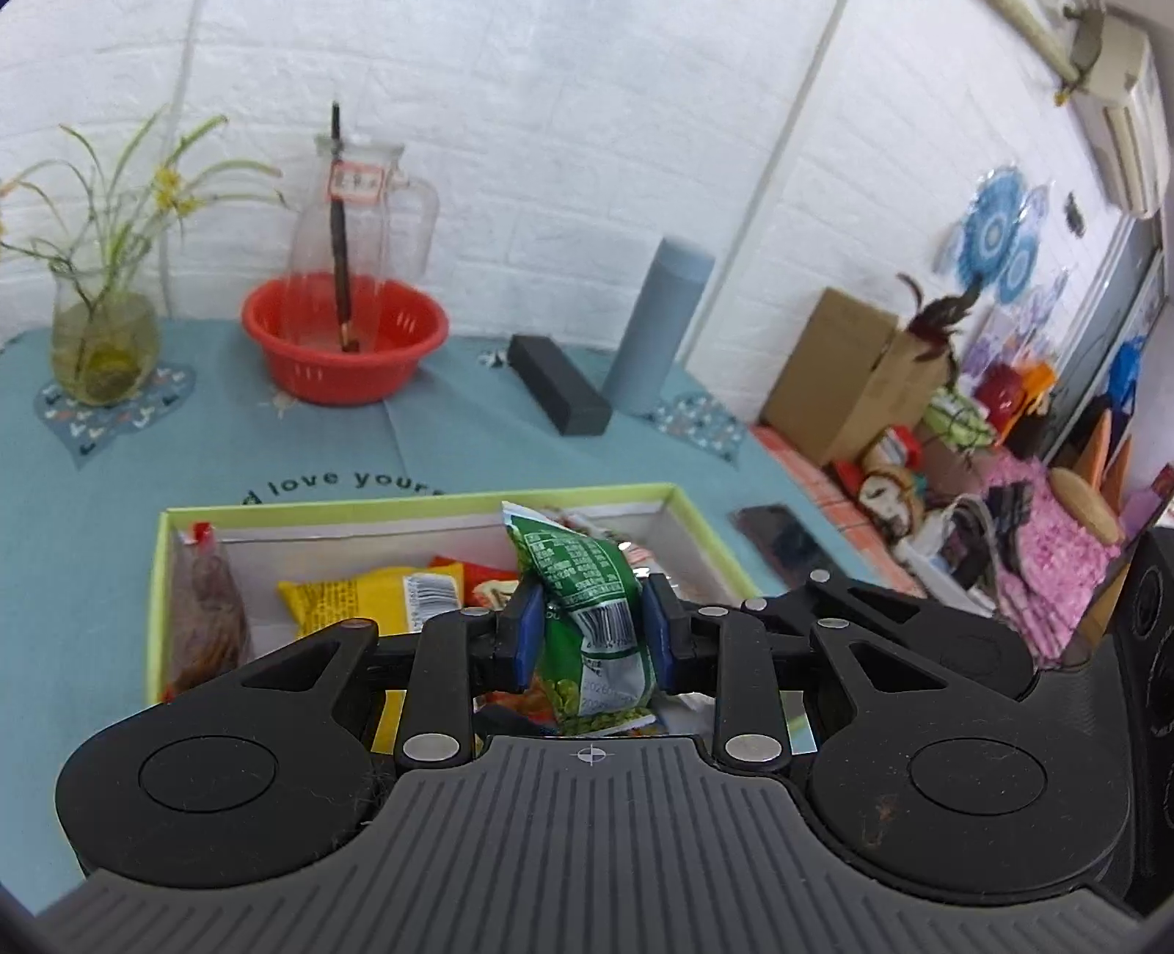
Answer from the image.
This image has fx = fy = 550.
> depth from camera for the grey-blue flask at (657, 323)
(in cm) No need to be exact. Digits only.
53
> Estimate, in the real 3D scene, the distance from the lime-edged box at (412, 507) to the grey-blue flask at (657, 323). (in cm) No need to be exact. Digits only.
36
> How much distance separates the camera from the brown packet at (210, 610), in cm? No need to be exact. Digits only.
17
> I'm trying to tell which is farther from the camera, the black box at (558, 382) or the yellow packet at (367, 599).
black box
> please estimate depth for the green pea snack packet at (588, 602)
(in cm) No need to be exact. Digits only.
13
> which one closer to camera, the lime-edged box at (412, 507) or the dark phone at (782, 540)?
lime-edged box
